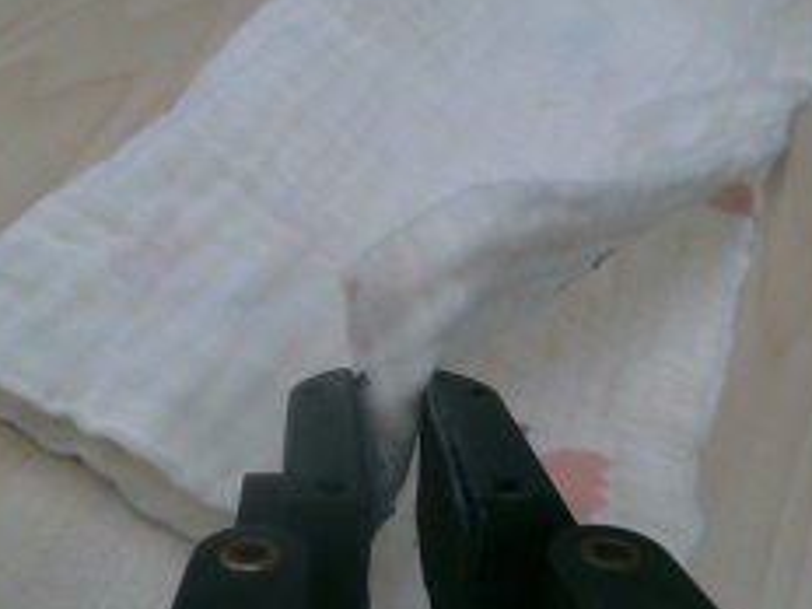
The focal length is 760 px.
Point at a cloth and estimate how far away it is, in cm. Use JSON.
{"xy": [460, 131], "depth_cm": 18.6}
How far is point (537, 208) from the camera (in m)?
0.125
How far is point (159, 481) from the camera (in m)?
0.133
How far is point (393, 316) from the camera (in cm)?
11.0
